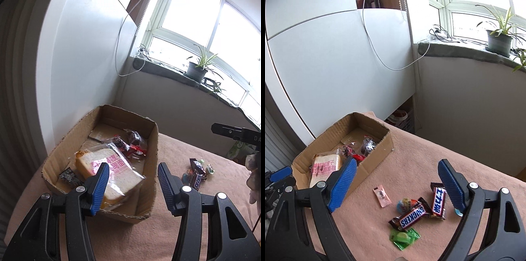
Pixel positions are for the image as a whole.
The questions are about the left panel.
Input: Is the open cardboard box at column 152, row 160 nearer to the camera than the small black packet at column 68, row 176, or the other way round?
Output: the small black packet
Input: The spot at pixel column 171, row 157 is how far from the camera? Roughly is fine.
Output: 34 centimeters
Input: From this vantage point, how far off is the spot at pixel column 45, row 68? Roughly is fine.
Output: 14 centimeters
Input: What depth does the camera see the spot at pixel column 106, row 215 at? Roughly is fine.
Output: 14 centimeters
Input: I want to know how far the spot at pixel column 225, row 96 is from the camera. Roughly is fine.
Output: 126 centimeters
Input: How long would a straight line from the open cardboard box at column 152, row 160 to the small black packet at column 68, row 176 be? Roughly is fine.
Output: 17 centimeters
